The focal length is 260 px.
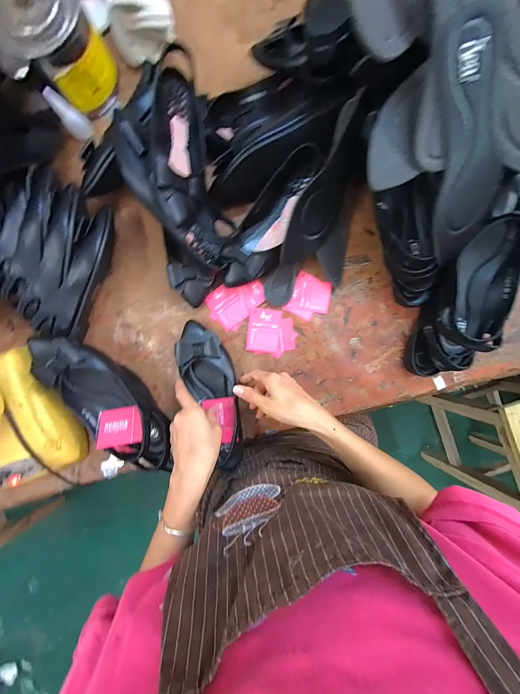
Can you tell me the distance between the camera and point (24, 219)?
400 mm

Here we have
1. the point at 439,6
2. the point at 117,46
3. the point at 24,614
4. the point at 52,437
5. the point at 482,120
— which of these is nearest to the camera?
the point at 439,6

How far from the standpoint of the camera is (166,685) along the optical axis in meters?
0.18

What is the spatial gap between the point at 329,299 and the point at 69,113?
1.735 ft

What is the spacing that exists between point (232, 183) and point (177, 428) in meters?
0.40

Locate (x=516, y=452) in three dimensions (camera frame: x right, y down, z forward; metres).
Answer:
(0.643, 0.265, 0.662)

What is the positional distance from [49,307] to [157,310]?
15.7 cm

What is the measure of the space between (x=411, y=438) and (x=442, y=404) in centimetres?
33.1

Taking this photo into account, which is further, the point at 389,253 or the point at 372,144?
the point at 389,253

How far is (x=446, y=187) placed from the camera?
0.31 meters

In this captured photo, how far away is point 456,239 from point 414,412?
97.2cm

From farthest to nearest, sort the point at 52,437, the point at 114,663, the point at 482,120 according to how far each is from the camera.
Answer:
the point at 52,437
the point at 482,120
the point at 114,663

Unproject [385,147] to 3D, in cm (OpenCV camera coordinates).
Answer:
(14.5, -23.0, 30.4)

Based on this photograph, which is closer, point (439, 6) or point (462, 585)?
point (462, 585)

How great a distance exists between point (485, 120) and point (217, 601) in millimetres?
541

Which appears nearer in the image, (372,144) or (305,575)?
(305,575)

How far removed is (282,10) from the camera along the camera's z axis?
1.631 feet

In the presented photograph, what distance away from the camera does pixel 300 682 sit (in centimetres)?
16.0

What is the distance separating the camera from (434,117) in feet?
0.93

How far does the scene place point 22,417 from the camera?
395mm

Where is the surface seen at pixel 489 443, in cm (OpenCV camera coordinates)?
(91.4, 38.4, 105.2)

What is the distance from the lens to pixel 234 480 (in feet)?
1.47

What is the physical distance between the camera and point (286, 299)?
464mm
